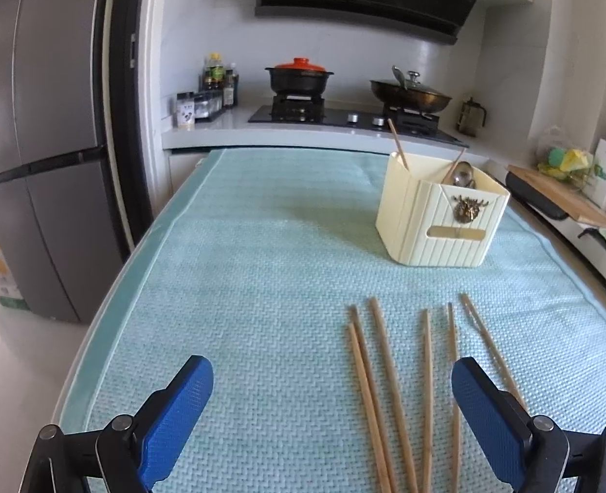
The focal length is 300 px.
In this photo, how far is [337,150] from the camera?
823 millimetres

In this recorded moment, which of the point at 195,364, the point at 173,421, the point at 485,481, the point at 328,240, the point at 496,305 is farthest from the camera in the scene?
the point at 328,240

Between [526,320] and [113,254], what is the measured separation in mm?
1140

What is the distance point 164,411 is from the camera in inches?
2.84

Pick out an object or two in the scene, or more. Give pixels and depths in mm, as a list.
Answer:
- pale blue woven mat (246, 293): 335 mm

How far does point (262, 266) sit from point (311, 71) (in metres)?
0.82

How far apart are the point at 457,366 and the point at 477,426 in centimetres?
2.7

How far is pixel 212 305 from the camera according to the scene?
0.32 metres

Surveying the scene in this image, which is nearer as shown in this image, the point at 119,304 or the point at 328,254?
the point at 119,304

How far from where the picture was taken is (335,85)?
1.23 m

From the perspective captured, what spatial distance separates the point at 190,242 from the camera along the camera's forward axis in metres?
0.42

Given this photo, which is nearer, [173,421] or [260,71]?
[173,421]

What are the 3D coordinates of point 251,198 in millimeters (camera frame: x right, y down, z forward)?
(-94, -89, 545)

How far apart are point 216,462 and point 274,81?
1.08 metres

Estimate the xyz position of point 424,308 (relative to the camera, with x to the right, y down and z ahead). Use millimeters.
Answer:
(143, 71, 328)

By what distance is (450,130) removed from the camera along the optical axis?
3.992 ft

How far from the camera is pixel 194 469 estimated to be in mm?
168

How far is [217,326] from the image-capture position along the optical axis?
294 millimetres
